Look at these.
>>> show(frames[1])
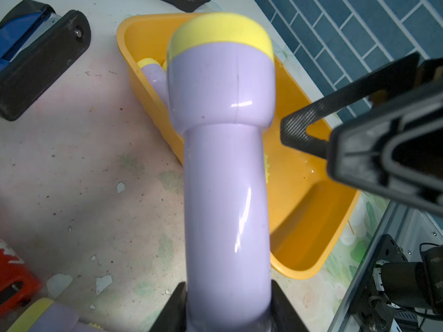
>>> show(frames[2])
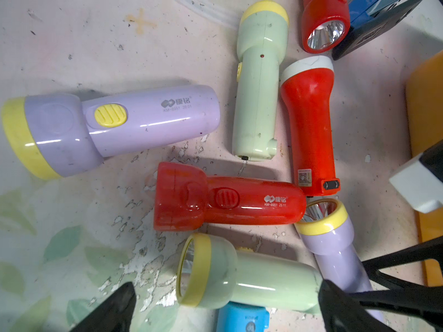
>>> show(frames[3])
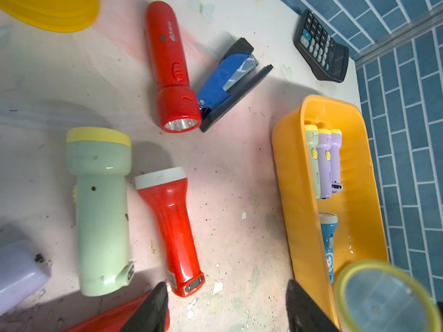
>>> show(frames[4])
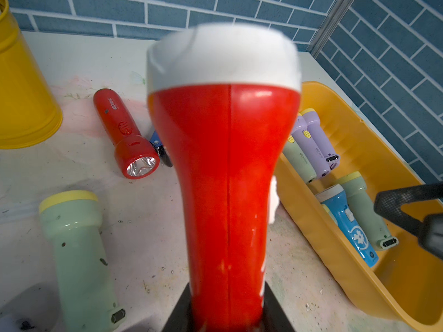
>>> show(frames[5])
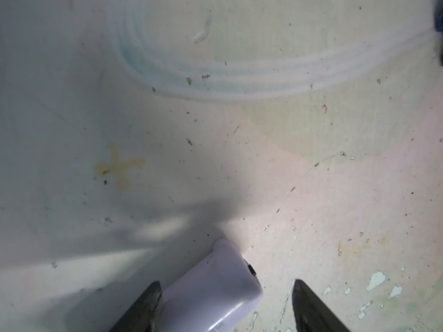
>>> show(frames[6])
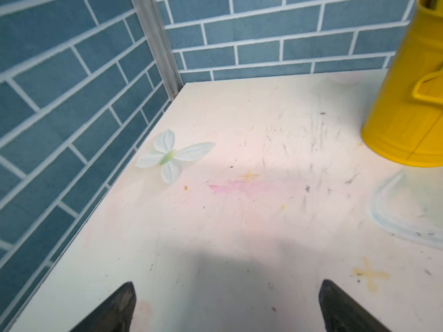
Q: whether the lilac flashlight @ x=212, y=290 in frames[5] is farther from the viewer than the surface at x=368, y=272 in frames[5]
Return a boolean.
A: False
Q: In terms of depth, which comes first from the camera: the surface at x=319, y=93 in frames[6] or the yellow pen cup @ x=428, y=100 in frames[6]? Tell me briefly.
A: the yellow pen cup @ x=428, y=100 in frames[6]
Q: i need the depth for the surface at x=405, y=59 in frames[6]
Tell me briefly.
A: Looks like 0.157 metres.
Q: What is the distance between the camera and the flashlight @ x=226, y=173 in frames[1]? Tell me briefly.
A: Roughly 0.068 metres from the viewpoint.
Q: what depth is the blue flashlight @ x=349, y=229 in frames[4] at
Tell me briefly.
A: That's 0.257 metres.
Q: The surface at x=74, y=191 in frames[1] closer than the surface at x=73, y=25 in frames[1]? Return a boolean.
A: True
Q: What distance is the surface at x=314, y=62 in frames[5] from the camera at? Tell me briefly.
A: I'd say 0.112 metres.
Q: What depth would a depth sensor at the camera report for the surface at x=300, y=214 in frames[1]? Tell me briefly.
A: It's roughly 0.299 metres from the lens.
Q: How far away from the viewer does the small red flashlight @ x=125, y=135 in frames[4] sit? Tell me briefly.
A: Somewhere near 0.229 metres.
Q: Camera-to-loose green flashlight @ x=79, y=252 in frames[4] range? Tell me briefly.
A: About 0.158 metres from the camera.
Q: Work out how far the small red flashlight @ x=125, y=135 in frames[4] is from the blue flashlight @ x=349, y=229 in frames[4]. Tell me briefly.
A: Straight line: 0.323 metres.
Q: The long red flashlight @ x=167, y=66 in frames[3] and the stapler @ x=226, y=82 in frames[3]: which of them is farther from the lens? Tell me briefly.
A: The stapler is the more distant one.
